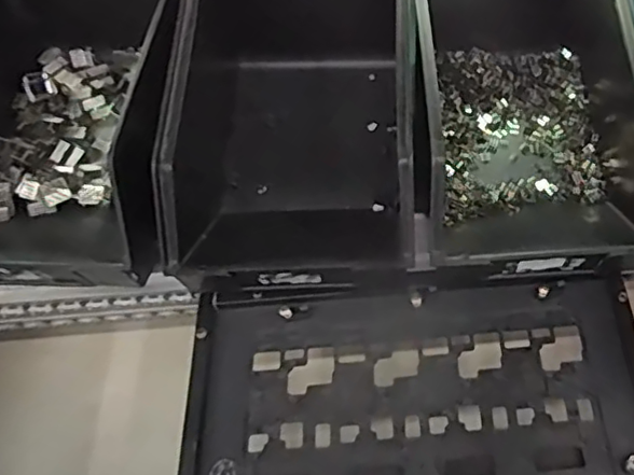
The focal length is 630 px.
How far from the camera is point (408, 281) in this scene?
17.44 inches

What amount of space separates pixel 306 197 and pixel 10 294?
21.3cm

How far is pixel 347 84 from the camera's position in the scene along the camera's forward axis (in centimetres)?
52.7

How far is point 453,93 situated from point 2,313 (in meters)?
0.371

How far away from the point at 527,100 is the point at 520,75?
0.025 m

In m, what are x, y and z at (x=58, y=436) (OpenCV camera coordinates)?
(-0.186, 0.146, 0.553)

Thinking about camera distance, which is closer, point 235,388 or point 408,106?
point 408,106

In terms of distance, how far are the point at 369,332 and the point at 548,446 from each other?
0.139m

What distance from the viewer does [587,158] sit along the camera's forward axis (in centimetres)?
46.4

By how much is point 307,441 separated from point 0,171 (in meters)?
0.302

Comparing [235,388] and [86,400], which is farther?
[86,400]

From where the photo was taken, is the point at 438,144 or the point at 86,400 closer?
the point at 438,144

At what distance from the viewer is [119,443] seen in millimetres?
553

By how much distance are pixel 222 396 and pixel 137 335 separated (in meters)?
0.170

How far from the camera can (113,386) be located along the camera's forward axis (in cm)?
57.0

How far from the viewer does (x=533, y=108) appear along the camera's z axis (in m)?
0.492

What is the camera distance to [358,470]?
16.19 inches

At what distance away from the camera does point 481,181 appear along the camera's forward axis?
0.474 metres

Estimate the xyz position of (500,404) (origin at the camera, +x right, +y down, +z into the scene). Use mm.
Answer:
(125, 109, 415)

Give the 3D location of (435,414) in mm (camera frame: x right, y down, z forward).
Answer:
(81, 113, 419)

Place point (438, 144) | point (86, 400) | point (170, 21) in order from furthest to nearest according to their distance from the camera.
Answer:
point (86, 400) → point (170, 21) → point (438, 144)

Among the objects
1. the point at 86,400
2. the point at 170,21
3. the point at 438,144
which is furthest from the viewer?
the point at 86,400

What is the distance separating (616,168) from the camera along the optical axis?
453 millimetres
